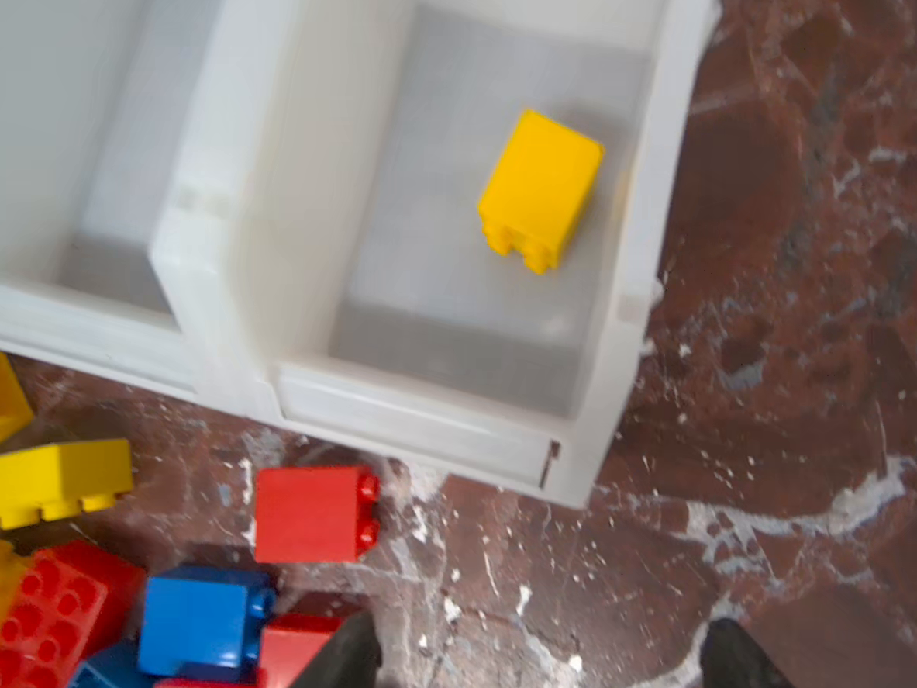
Q: Suppose someone rolled the blue lego @ (208, 607) directly at the yellow brick @ (533, 200). Would it head toward the right or left of the photo?
A: right
Q: After a left-right flip of the picture, where would the red lego @ (79, 588) sit relative to the yellow brick @ (533, 200): right or left?
A: right
Q: Left or right: which direction should I push the blue lego @ (208, 607) to close its gap with the photo's centre line?
A: right
Q: If this photo were turned upside down, which would then appear lower in it: the yellow brick @ (533, 200) or the blue lego @ (208, 607)?
A: the yellow brick
Q: Moving your eyes downward from the top of the picture, which do you hit first: the blue lego @ (208, 607) or the yellow brick @ (533, 200)?
A: the yellow brick
